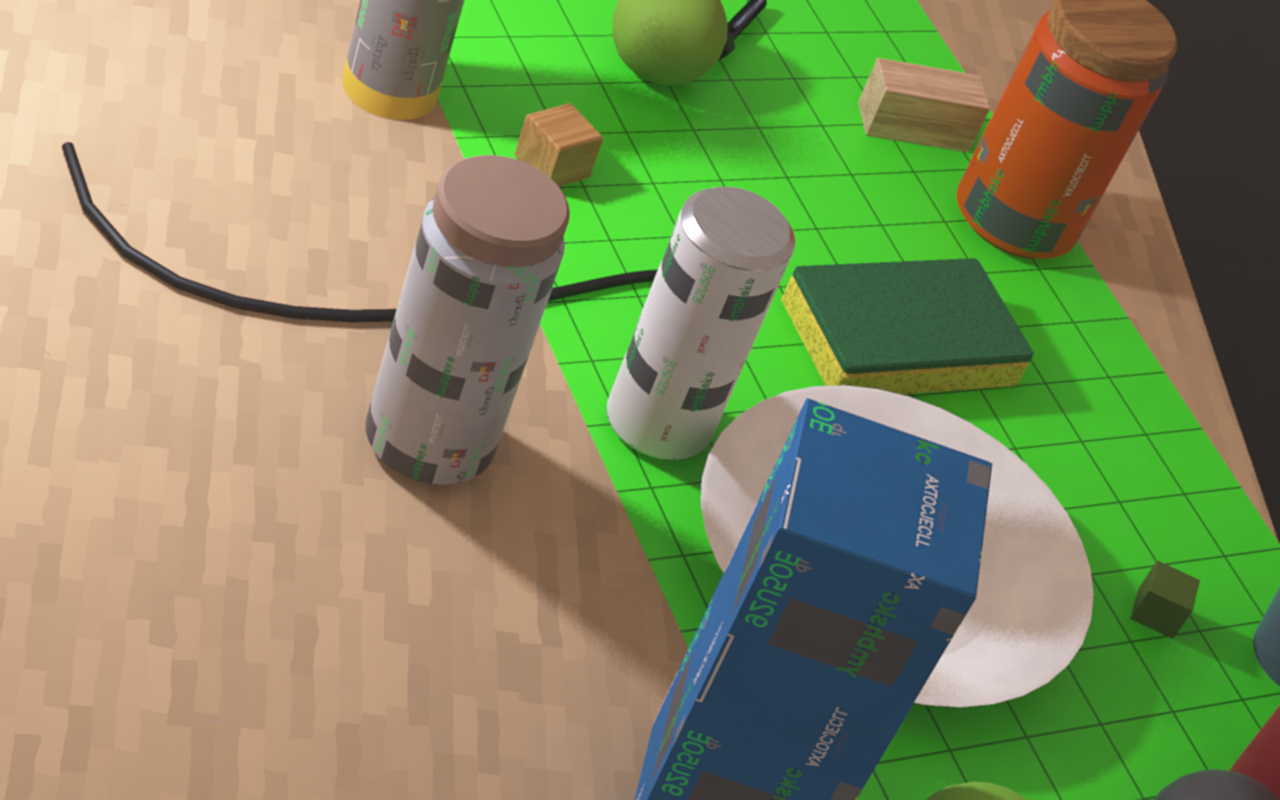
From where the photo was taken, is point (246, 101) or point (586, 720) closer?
point (586, 720)

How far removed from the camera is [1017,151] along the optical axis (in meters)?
1.248

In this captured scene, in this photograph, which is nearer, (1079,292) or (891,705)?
(891,705)

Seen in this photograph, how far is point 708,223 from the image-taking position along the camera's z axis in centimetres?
102.4

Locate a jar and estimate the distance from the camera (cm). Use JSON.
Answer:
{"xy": [467, 318], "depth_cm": 97.7}

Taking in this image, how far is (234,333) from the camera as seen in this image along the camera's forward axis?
1087 millimetres

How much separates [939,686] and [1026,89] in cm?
35.9

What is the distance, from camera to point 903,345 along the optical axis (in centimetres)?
117.4

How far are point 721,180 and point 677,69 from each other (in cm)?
6.8

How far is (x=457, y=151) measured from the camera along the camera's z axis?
1.223m

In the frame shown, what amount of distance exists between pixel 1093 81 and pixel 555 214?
36.7cm

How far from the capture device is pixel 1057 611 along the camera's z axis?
3.557 feet

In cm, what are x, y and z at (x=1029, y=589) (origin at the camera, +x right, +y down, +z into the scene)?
(18.3, 8.9, 109.9)

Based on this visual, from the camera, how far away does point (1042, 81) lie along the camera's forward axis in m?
1.221

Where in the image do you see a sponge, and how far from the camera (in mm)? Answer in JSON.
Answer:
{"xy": [907, 326], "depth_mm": 1186}

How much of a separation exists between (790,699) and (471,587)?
8.14 inches

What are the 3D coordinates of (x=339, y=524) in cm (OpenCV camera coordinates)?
(-13.2, 5.5, 102.5)

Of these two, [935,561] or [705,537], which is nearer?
[935,561]

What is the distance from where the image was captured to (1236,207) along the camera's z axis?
2813 millimetres
